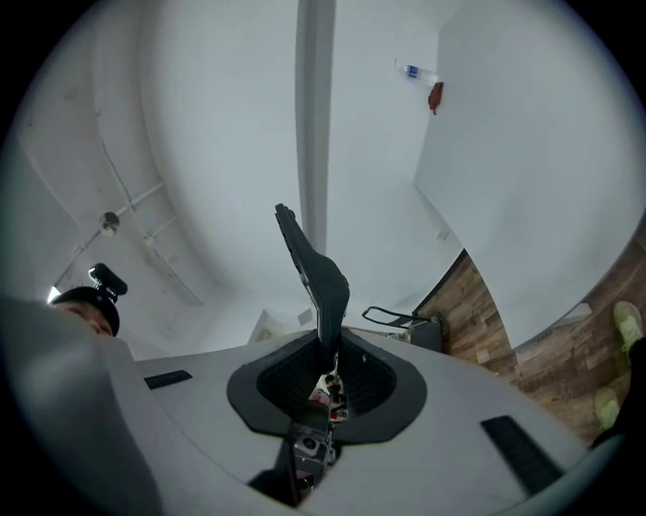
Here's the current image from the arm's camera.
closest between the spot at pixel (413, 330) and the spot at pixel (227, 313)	The spot at pixel (413, 330)
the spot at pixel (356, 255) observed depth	1.25 m
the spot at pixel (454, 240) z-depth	0.97 m
